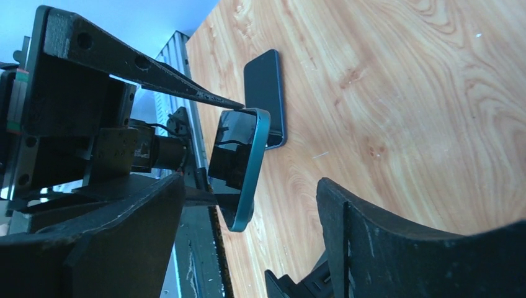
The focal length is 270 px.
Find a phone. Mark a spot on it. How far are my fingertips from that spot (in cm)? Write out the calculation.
Where the fingertips would meet: pixel (249, 179), depth: about 14.9 cm
Phone: pixel (244, 127), depth: about 15.6 cm
Ahead = object depth - fingertip depth = 15.6 - 14.9 = 0.7 cm
Right of the fingertips: about -0.4 cm
Down from the fingertips: about -3.0 cm
Straight-line distance = sqrt(ahead^2 + right^2 + down^2) = sqrt(0.7^2 + (-0.4)^2 + (-3.0)^2) = 3.1 cm
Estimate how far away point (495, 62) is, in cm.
22.2
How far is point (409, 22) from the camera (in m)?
0.274
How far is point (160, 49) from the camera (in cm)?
67.0
